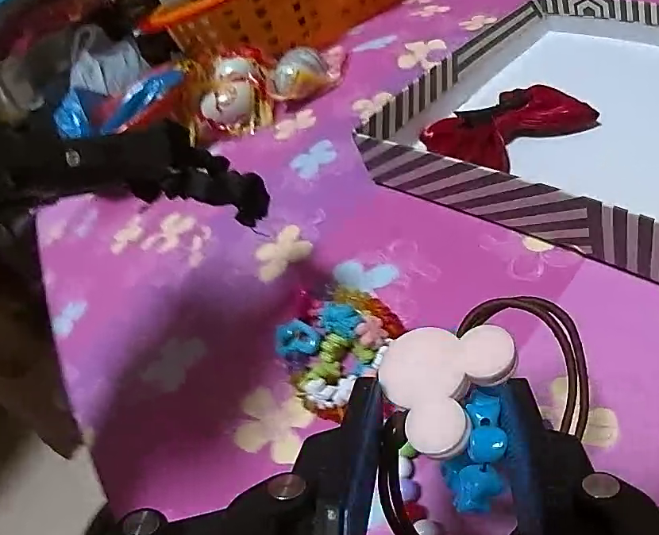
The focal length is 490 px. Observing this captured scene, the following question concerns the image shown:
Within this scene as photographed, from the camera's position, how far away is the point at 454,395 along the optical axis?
4.43 inches

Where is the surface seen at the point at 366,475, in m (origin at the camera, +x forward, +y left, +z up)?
(0.090, -0.006, -0.041)

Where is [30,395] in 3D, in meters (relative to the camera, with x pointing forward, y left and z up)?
(0.937, 0.694, -0.278)

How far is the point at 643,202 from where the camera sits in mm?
197

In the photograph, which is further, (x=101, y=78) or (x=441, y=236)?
(x=101, y=78)

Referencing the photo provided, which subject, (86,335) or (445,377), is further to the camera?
(86,335)

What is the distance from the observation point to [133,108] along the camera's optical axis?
0.39 meters

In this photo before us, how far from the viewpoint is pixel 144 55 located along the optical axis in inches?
42.70

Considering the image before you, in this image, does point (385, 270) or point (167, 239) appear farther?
point (167, 239)

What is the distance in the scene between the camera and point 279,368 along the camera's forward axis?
227 mm

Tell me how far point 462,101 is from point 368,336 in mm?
199

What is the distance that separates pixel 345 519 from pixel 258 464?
133 mm

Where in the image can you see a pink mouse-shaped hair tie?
(448, 381)

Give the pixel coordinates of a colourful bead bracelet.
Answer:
(333, 349)

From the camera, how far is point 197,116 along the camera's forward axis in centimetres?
42.7

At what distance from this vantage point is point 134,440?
0.771ft

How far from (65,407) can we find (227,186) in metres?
1.07

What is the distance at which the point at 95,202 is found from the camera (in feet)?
1.60

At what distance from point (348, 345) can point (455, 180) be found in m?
0.09
